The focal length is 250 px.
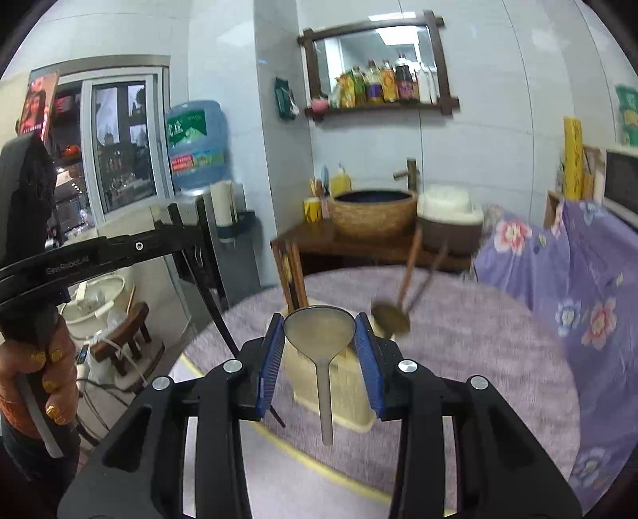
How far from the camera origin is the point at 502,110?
2.438 feet

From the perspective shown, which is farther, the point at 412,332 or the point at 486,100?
the point at 486,100

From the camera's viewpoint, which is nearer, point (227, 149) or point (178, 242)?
point (178, 242)

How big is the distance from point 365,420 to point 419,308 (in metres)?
0.310

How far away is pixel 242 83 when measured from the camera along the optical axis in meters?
0.834

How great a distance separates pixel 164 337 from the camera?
1037 millimetres

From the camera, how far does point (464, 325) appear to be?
42.4 cm

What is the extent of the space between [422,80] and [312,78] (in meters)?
0.578

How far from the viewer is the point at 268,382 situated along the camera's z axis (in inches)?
3.15

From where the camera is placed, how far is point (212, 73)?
0.864 metres

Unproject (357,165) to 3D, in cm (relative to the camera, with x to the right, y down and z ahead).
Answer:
(19.6, -47.7, 119.5)

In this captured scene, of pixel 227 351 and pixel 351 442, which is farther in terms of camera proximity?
pixel 227 351

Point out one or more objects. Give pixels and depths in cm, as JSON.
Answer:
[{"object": "metal spoon", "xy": [321, 331], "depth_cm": 11.8}, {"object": "beige utensil holder", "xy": [351, 387], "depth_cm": 23.5}, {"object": "purple tabletop", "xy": [479, 339], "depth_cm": 38.1}]

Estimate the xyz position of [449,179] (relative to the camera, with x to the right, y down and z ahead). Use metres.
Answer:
(0.621, -0.375, 1.019)

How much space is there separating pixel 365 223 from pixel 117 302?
0.855 metres

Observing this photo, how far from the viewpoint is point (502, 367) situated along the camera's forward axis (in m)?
0.306

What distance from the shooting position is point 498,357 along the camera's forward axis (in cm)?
32.9

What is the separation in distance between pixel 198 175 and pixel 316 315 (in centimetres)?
99.2
